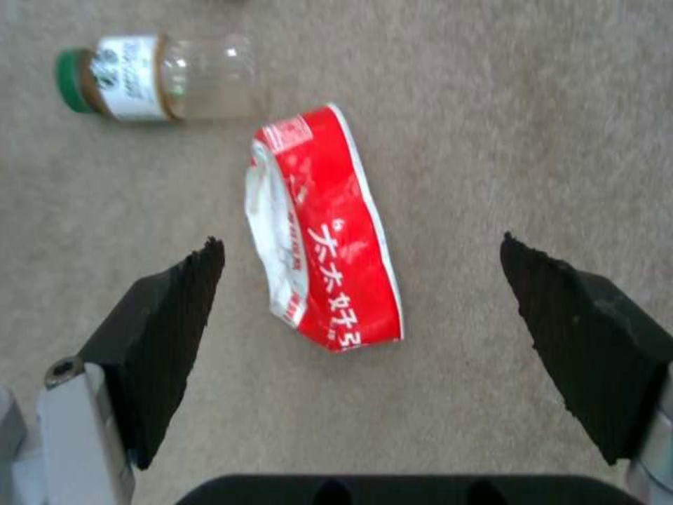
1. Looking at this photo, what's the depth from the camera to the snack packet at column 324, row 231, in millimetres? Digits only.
274
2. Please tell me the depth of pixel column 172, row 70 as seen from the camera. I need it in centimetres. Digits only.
28.0
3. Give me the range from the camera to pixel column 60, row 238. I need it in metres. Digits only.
0.302
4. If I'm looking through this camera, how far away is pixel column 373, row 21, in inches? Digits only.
13.4
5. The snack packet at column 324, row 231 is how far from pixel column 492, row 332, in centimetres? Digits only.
15.4
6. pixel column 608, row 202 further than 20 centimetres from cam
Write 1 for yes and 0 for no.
1
